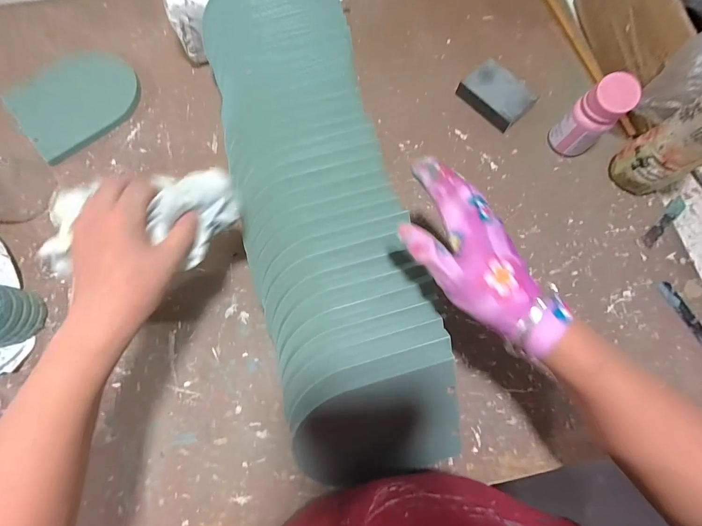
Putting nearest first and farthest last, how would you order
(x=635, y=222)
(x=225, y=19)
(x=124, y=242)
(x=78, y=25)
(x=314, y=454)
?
(x=124, y=242), (x=314, y=454), (x=225, y=19), (x=635, y=222), (x=78, y=25)

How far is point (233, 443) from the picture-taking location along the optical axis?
15.11 inches

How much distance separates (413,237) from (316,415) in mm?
189

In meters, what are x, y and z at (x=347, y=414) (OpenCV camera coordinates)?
(-0.003, 0.148, 0.321)

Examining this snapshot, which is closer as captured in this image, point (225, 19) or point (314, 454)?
point (314, 454)

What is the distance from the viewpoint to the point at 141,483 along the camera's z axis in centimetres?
37.3

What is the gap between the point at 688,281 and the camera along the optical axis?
0.439m

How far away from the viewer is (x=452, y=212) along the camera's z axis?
0.879 feet

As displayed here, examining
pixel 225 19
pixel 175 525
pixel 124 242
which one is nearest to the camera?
pixel 124 242

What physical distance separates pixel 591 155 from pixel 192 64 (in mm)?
621

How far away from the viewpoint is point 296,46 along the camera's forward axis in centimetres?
39.6

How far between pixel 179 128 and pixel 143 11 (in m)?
0.236

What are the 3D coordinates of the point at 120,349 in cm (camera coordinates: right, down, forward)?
(-17.3, 6.5, 24.7)

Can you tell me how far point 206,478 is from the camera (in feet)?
1.228

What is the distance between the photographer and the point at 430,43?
0.542 m

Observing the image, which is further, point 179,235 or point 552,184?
point 552,184

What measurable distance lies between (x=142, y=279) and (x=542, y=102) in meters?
0.575

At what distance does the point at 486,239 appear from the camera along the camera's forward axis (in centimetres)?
26.4

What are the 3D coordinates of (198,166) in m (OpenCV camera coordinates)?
(-0.220, -0.139, 0.475)

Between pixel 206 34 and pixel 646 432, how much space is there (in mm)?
601

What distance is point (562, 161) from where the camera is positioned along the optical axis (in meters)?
0.488

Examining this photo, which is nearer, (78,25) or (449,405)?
(449,405)

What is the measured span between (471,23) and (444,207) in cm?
47.1
